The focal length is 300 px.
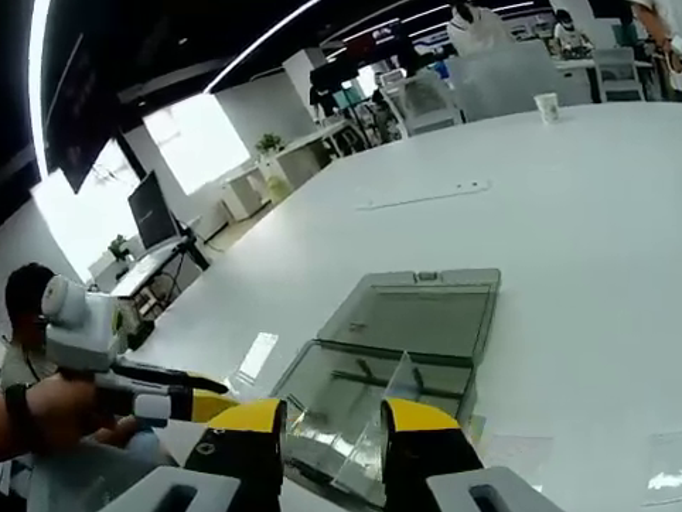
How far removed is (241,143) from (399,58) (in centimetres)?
393.7

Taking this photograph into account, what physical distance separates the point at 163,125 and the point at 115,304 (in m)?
5.420

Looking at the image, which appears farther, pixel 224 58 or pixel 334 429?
pixel 224 58

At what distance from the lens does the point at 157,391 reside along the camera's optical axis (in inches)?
7.39

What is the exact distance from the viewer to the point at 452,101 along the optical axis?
181.6 centimetres

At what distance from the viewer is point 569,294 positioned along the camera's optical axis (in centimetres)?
23.0

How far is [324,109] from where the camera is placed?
4211mm

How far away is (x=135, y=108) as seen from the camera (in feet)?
11.905

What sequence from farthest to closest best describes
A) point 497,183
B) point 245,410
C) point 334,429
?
point 497,183, point 334,429, point 245,410

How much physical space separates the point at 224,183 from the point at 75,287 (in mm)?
4835

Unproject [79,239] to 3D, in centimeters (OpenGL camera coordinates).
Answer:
(-370.4, 28.6, -304.6)

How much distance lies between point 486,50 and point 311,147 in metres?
3.753

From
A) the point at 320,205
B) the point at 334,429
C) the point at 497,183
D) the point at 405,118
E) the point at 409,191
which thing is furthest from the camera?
the point at 405,118

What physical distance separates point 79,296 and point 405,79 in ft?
7.560

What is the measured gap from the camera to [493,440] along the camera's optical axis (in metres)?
0.165

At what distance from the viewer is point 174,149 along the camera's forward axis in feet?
14.181

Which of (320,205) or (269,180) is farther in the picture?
(269,180)

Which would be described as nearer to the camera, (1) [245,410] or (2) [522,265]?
(1) [245,410]

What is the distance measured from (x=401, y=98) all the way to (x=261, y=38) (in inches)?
120.55

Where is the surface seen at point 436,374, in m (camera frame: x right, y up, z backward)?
(0.077, -0.093, -0.217)

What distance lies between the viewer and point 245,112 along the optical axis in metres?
5.187

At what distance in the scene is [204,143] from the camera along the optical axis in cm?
468.4

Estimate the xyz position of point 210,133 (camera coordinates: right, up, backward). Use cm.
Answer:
(-234.5, 226.6, -474.9)
